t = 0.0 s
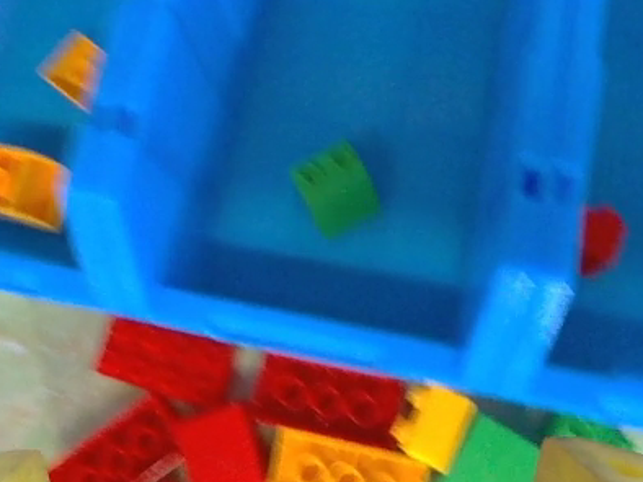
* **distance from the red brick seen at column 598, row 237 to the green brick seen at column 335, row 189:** 116 mm
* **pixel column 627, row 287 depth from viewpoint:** 304 mm
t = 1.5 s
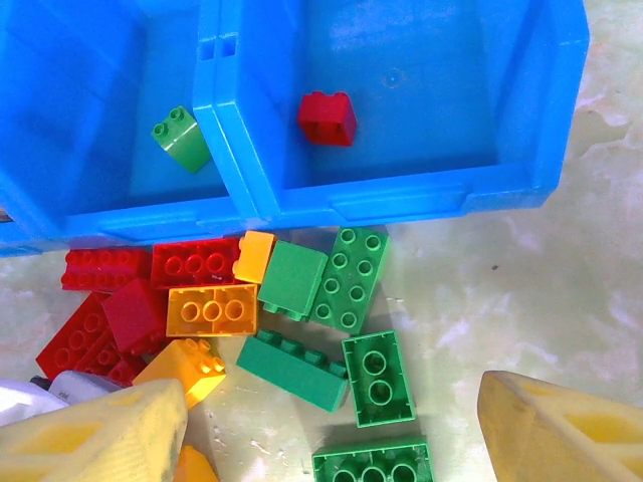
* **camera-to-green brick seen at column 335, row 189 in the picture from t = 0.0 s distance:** 297 mm
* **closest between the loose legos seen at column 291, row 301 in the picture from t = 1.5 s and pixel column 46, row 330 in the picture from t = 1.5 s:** the loose legos seen at column 291, row 301 in the picture from t = 1.5 s
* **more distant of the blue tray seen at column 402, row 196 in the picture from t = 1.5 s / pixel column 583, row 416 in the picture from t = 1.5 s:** the blue tray seen at column 402, row 196 in the picture from t = 1.5 s
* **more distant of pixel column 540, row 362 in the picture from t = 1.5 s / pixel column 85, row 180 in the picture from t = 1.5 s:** pixel column 85, row 180 in the picture from t = 1.5 s
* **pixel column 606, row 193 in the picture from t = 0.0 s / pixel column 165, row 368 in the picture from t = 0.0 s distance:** 227 mm
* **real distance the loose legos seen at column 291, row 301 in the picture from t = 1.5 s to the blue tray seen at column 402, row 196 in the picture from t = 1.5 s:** 87 mm
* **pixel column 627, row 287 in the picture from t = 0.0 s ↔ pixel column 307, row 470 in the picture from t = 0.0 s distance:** 170 mm
